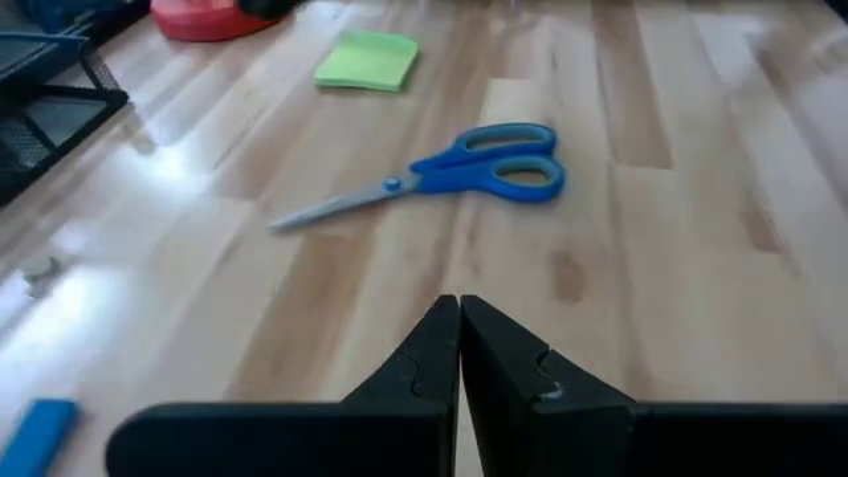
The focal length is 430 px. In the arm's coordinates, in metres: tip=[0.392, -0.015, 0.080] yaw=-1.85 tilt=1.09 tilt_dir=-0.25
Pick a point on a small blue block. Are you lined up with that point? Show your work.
Small blue block: at (51, 416)
Going straight down, the gripper lands at: (462, 439)
Gap right in the picture ~ -0.181 m
Gap up in the picture ~ 0.011 m
Picture right, in the arm's axes = (cos(yaw), sin(yaw)) = (cos(-1.85), sin(-1.85)) = (-0.276, -0.961)
Picture up, in the arm's axes = (-sin(yaw), cos(yaw)) = (0.961, -0.276)
Move = gap right * picture right + gap up * picture up = -0.181 * (-0.276, -0.961) + 0.011 * (0.961, -0.276) = (0.061, 0.171) m
New position = tip + move = (0.392, -0.015) + (0.061, 0.171) = (0.453, 0.156) m
Length of the move = sqrt(0.061**2 + 0.171**2) = 0.182 m
Lined up (within 0.02 m)? 0.182 >= 0.02, so no
